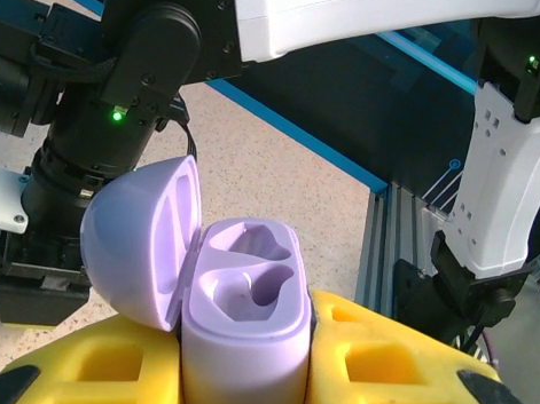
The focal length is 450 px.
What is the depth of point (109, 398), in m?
0.06
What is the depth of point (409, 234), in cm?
68.6
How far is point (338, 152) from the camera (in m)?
0.81
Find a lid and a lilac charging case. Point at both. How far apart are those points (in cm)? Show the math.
Lid: at (141, 224), depth ≈ 6.4 cm
Lilac charging case: at (233, 279), depth ≈ 7.6 cm
Offset in the image plane ≈ 1.7 cm
Depth offset = 7.6 - 6.4 = 1.2 cm
Total distance = √(offset in the image plane² + depth offset²) = √(1.7² + 1.2²) = 2.1 cm
